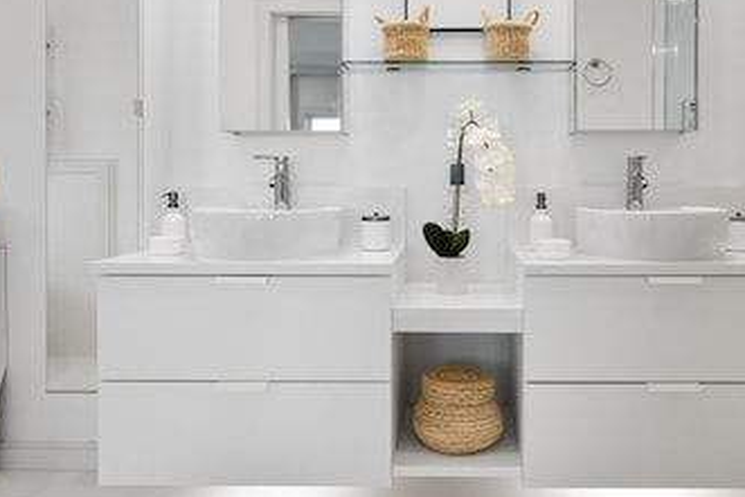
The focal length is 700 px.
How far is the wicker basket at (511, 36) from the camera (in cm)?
224.6
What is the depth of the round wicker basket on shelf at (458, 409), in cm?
194.3
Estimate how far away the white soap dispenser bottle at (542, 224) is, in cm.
215.0
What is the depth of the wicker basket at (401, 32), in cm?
225.2
